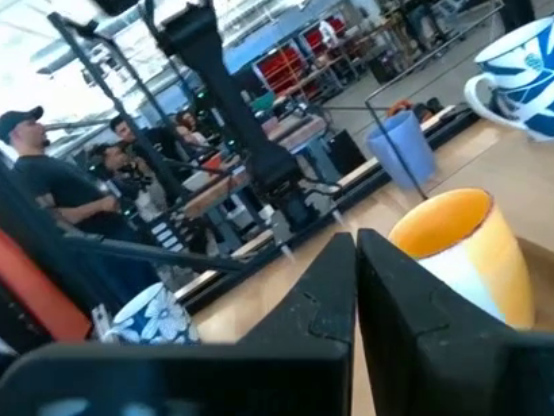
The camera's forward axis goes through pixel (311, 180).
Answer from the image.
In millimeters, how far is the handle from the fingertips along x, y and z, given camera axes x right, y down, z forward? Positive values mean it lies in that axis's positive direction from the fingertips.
(175, -89, 356)

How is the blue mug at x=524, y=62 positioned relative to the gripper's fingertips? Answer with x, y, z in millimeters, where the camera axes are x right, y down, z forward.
(201, -133, 325)

